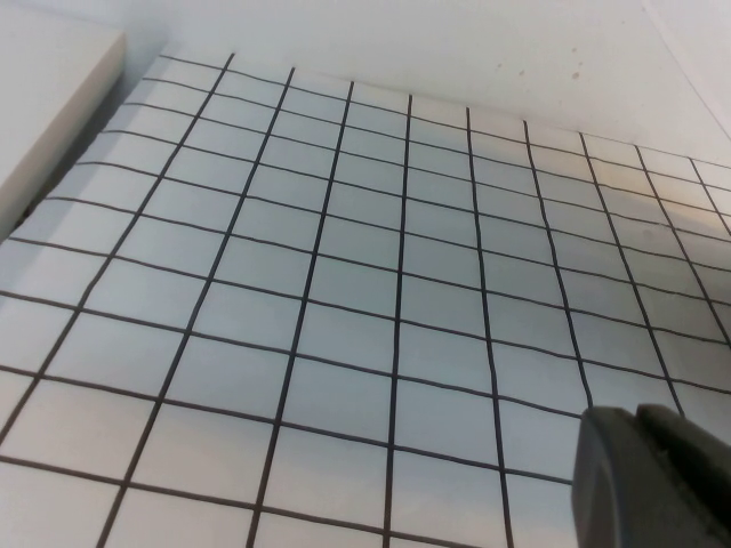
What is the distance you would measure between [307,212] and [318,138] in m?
0.096

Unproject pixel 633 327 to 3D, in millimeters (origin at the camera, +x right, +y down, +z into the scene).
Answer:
(155, 25, 394)

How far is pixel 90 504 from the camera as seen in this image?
250 millimetres

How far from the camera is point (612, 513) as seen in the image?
0.086 m

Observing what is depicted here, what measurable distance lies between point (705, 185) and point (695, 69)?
0.091 meters

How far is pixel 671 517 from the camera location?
0.253ft

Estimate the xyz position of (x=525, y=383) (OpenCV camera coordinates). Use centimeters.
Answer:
(8.1, 4.9, 34.0)

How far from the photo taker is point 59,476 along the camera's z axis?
256 millimetres

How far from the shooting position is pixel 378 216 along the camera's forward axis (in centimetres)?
42.9

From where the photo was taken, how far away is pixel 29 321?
0.310 meters

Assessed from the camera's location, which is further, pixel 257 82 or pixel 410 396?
pixel 257 82

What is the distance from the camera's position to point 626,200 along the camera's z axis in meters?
0.510

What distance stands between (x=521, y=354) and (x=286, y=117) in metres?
0.259

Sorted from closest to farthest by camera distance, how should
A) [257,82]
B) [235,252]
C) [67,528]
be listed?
[67,528]
[235,252]
[257,82]

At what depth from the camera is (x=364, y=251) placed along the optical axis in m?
0.398

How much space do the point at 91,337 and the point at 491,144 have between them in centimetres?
34.6

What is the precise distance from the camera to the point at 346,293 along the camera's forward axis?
1.199 ft

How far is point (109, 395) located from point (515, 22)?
41.1cm

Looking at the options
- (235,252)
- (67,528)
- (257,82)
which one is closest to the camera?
(67,528)

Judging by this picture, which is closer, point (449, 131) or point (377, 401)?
point (377, 401)

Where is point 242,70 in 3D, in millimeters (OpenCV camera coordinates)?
(-94, -170, 552)

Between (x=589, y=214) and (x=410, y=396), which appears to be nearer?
(x=410, y=396)

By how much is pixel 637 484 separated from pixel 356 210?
1.162 ft
